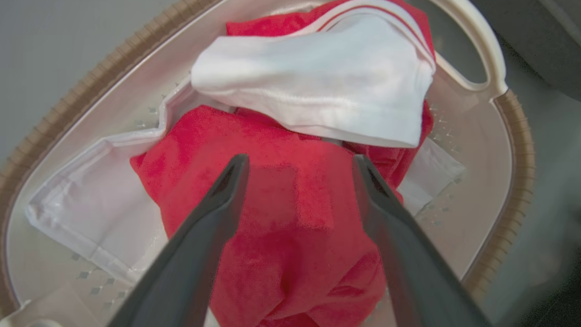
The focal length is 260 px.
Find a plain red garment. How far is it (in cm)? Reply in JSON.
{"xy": [298, 231], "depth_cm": 13.7}
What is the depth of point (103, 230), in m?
0.169
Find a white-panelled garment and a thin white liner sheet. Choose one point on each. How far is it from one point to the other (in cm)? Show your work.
White-panelled garment: at (325, 83), depth ≈ 13.8 cm
Thin white liner sheet: at (88, 205), depth ≈ 15.7 cm
Offset in the image plane ≈ 16.2 cm
Depth offset = 15.7 - 13.8 = 1.9 cm
Straight-line distance = sqrt(offset in the image plane^2 + depth offset^2) = sqrt(16.2^2 + 1.9^2) = 16.3 cm
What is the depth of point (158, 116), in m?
0.179
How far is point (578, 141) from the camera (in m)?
0.344
